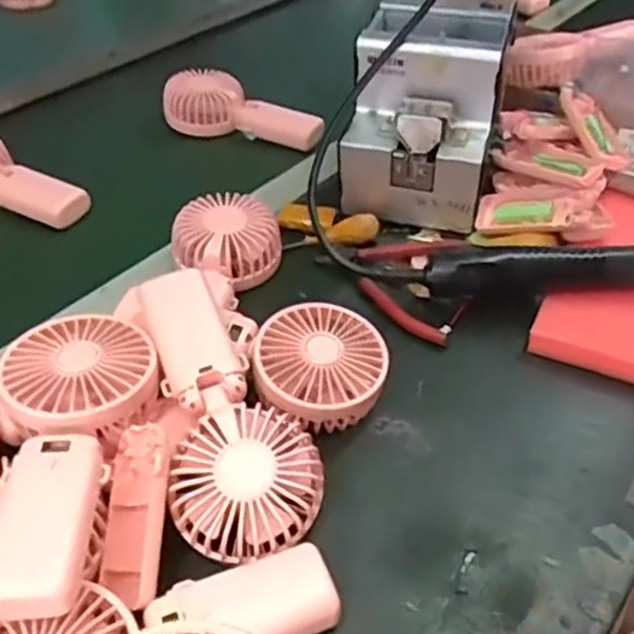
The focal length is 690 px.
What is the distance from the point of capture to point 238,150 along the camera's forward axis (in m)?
0.767

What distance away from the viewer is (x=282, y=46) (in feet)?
3.446

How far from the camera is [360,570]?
38.9 cm

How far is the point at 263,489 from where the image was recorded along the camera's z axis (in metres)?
0.378

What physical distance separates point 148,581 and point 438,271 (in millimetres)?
292

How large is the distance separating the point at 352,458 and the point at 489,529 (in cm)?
9.8

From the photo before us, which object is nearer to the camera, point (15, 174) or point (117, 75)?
point (15, 174)

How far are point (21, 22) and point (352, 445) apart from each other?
927 mm

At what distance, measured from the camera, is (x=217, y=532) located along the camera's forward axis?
382 millimetres

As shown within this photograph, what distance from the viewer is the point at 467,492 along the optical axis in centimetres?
42.0

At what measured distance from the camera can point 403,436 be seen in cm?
45.4

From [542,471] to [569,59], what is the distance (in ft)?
1.395

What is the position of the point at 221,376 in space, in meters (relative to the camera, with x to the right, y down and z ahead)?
(-0.058, 0.036, 0.425)

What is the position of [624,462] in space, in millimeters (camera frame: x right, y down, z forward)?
(198, 93, 430)

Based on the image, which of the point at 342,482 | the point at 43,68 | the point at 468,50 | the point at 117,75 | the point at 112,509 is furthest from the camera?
the point at 43,68

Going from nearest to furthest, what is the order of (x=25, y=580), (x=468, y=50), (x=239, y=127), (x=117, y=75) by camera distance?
(x=25, y=580)
(x=468, y=50)
(x=239, y=127)
(x=117, y=75)

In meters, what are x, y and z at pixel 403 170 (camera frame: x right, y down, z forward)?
(0.073, -0.123, 0.574)

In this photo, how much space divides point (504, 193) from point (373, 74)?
0.153 metres

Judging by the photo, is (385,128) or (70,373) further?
(385,128)

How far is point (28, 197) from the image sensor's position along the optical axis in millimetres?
644

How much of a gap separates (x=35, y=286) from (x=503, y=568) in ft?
1.945

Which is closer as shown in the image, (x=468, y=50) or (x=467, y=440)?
(x=467, y=440)

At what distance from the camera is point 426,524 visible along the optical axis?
409 mm
